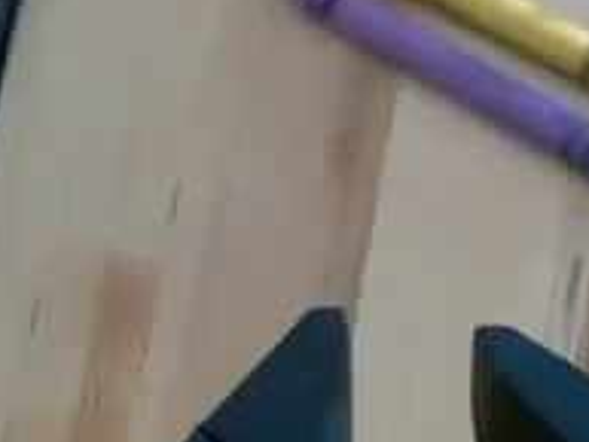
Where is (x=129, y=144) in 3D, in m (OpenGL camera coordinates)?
(-0.035, 0.017, -0.217)

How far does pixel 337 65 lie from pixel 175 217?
0.047 metres

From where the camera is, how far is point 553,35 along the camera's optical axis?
0.618 ft

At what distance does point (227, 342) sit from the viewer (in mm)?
203

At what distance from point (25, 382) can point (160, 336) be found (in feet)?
0.107

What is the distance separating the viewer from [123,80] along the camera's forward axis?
0.220 m

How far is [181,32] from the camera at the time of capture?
0.714 ft

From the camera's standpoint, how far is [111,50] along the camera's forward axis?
0.222 meters

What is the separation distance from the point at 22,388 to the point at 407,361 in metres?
0.084

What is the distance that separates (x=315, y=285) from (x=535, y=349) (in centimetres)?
10.6

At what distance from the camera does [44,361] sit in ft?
0.708

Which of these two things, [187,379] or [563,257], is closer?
[563,257]

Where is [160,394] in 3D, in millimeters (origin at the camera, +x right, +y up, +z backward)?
(-27, -36, -206)

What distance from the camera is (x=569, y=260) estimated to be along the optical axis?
18.4 centimetres

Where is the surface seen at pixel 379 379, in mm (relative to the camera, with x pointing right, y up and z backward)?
(17, -31, -192)

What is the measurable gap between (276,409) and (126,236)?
139 millimetres

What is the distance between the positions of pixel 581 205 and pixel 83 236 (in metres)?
0.105

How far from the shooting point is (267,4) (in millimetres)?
212

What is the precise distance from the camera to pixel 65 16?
22.8 cm

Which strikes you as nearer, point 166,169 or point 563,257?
point 563,257
